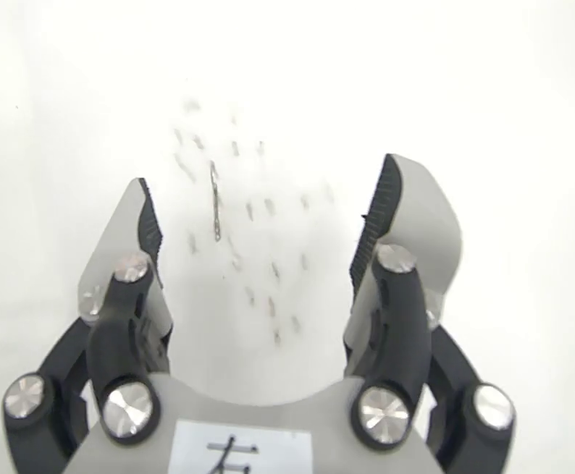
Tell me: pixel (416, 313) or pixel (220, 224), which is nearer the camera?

Pixel (416, 313) is closest.

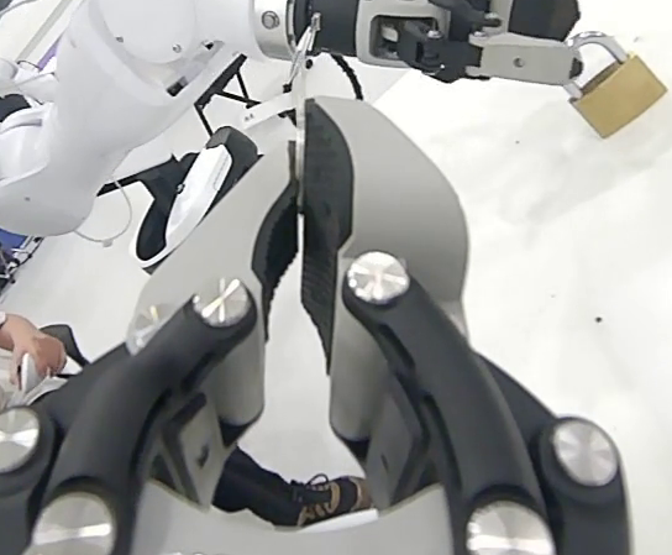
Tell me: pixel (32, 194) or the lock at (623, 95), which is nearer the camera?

The lock at (623, 95) is closest.

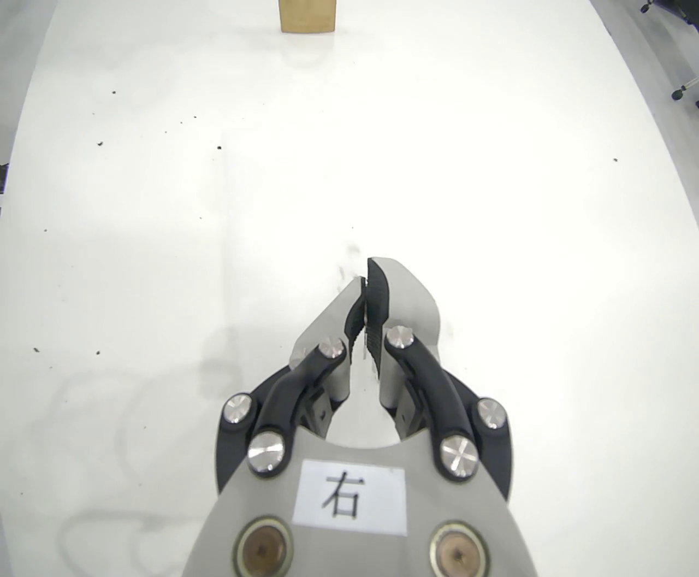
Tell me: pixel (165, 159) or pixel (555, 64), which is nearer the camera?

Pixel (165, 159) is closest.

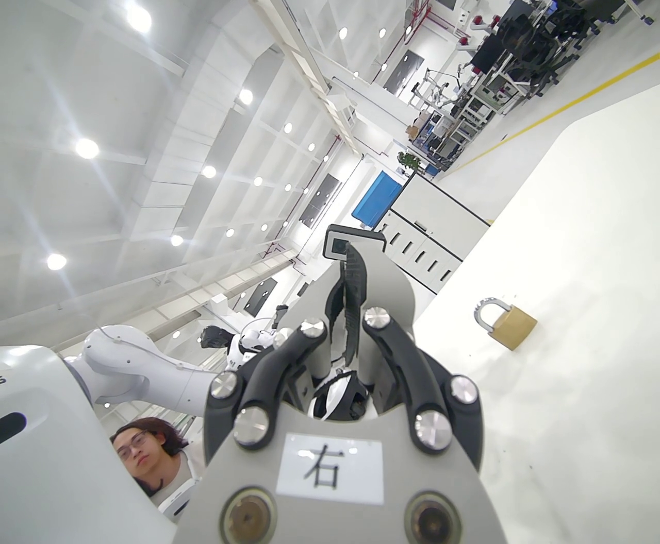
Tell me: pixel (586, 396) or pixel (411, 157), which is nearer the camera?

Pixel (586, 396) is closest.

